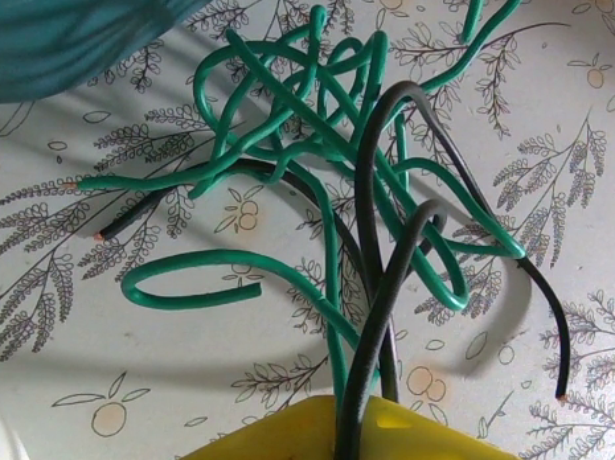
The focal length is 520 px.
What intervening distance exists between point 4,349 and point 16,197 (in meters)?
0.039

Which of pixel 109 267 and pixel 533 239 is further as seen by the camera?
pixel 533 239

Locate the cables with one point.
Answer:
(311, 107)

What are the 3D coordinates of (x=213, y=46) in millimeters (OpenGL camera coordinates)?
(-29, 56, -160)

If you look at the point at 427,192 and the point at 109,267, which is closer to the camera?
the point at 109,267

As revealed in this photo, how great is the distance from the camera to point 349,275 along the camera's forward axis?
15.6 centimetres

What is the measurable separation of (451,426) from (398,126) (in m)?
0.096

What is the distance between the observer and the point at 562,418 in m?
0.164

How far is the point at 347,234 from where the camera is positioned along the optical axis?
157 millimetres

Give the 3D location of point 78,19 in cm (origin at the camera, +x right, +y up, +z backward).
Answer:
(-4.6, 4.3, -10.7)

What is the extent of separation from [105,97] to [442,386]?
131 millimetres

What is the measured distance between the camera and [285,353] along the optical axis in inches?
5.76

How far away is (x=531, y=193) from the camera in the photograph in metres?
0.179

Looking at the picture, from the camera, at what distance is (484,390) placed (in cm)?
15.9

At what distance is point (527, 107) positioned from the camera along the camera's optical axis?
7.33 inches

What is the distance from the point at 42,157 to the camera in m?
0.141

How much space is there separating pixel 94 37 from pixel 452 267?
0.109 meters
